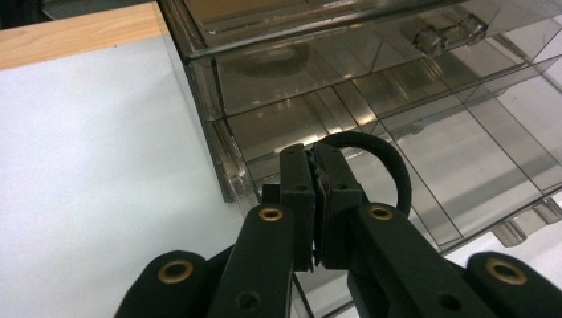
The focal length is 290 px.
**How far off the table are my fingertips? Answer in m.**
0.063 m

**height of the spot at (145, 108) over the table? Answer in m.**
0.000 m

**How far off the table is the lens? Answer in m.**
0.163 m

